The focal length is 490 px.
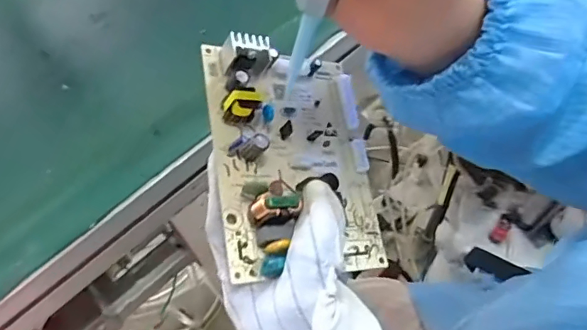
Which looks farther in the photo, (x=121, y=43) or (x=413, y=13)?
(x=121, y=43)

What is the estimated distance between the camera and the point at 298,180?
0.284 m

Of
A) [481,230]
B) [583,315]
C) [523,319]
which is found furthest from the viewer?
[481,230]

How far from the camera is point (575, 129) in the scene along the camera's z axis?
0.288 m

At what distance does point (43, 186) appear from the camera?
39.2cm

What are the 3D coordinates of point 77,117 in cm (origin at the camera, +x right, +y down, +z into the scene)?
(-19.3, -4.2, 43.6)

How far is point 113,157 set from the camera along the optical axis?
40.8 centimetres

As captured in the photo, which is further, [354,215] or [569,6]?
[354,215]

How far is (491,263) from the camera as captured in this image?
1.904 ft

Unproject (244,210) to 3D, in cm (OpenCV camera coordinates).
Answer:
(-2.6, 2.4, 26.0)

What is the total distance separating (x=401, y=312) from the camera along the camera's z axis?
21.92 inches

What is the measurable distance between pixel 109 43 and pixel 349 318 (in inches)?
14.70

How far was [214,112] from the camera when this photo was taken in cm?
27.5

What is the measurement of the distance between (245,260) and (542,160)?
0.192 m

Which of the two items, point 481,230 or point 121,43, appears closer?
point 121,43

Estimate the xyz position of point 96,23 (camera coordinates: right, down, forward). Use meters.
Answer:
(-0.204, -0.146, 0.504)

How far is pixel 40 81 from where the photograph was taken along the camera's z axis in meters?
0.466

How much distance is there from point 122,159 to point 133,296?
164 mm

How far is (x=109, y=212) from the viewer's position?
37.6 cm

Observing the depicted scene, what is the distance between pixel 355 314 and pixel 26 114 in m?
0.351

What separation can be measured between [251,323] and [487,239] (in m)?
0.537

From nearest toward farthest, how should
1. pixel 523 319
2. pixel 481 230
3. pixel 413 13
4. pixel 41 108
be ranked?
pixel 413 13, pixel 523 319, pixel 41 108, pixel 481 230

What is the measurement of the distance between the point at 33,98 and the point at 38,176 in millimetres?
94
